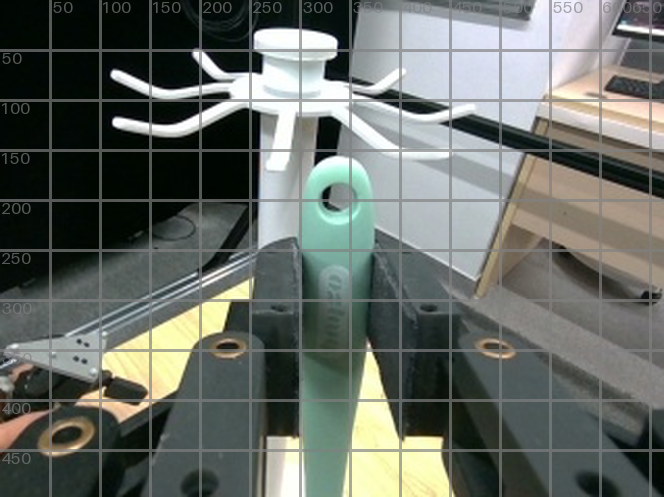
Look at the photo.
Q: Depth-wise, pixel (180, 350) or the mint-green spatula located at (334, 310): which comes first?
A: The mint-green spatula located at (334, 310)
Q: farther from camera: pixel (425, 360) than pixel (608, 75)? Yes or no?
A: No
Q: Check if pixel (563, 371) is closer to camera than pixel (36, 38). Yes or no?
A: No
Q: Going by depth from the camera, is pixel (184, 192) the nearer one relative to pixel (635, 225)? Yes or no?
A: No
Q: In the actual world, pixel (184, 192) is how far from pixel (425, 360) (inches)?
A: 68.9 inches
